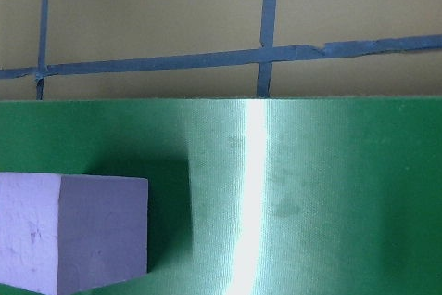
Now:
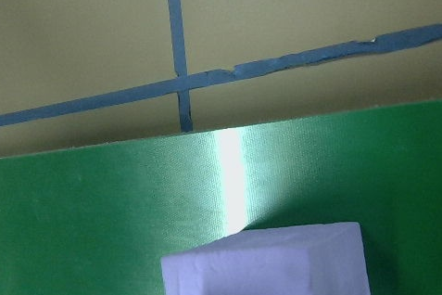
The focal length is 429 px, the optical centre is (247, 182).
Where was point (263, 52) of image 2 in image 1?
[359, 33]
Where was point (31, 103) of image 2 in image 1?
[102, 56]
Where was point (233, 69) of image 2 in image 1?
[323, 46]
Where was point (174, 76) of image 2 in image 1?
[258, 46]
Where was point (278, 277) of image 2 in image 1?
moved
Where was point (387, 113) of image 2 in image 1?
out of view
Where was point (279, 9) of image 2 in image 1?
out of view
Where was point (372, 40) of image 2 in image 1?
out of view
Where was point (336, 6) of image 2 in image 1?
out of view
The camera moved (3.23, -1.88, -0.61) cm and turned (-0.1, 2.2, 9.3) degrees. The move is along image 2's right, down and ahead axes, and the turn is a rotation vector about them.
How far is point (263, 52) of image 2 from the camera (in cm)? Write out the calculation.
In image 1: (359, 33)
Lens distortion: small
Without the rotation = (359, 33) rotated by (0.1, -2.2, -9.3) degrees = (316, 19)
Shift in x = 316 - 263 = 53 px
Pixels from centre = 316 - 247 = 69 px
Depth = (focal length * move right - pixels from centre * move ahead) / shift = (429 * 3.23 - 69 * (-0.61)) / 53 = (1385.67 - (-42.09)) / 53 = 1427.76 / 53 = 26.9 cm
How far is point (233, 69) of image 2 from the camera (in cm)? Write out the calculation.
In image 1: (323, 46)
Lens distortion: small
Without the rotation = (323, 46) rotated by (0.1, -2.2, -9.3) degrees = (283, 37)
Shift in x = 283 - 233 = 50 px
Pixels from centre = 283 - 247 = 36 px
Depth = (focal length * move right - pixels from centre * move ahead) / shift = (429 * 3.23 - 36 * (-0.61)) / 50 = (1385.67 - (-21.96)) / 50 = 1407.63 / 50 = 28.2 cm
